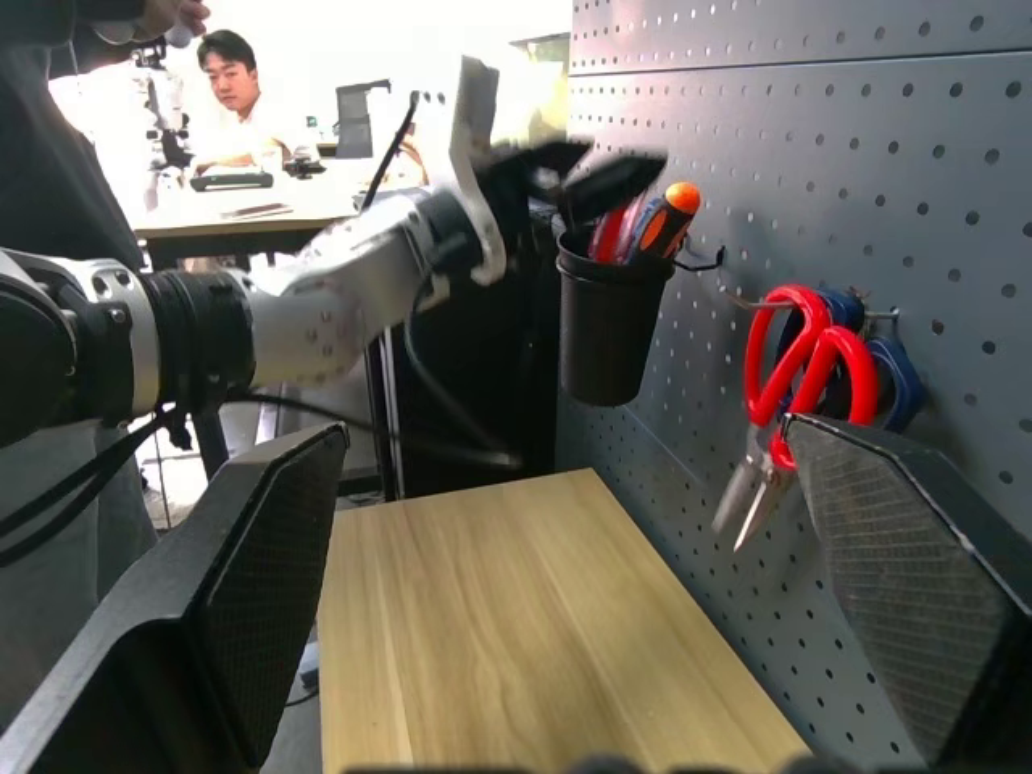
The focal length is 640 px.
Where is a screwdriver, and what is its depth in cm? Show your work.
Location: (668, 221)
Edge pixels: (649, 255), (685, 183)
Size in pixels = sqrt((685 - 649)^2 + (255 - 183)^2) = 80 px
Real size ≈ 4.6 cm
Distance from the camera = focal length * real size / size in pixels = 640 * 4.6 / 80 = 36.8 cm
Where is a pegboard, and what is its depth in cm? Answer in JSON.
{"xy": [865, 168], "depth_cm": 30.0}
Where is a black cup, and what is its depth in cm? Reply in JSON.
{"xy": [610, 299], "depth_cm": 41.1}
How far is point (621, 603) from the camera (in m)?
0.50
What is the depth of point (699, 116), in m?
0.43
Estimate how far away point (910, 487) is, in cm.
7.4
